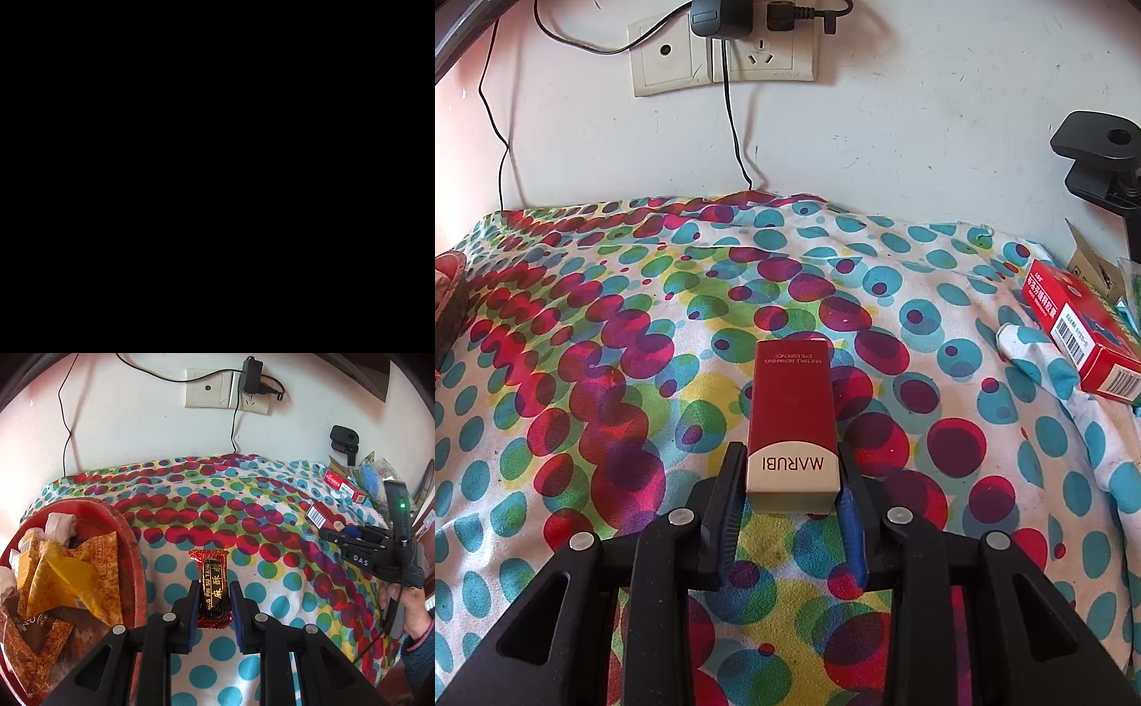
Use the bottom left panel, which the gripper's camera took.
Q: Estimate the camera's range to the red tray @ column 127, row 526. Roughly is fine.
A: Approximately 16 centimetres.
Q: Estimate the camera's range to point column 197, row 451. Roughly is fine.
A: Approximately 32 centimetres.
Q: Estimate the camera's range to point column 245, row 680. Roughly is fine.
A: Approximately 10 centimetres.
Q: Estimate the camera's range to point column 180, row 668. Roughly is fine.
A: Approximately 11 centimetres.
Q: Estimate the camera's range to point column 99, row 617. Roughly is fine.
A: Approximately 11 centimetres.
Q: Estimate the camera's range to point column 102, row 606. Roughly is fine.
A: Approximately 12 centimetres.
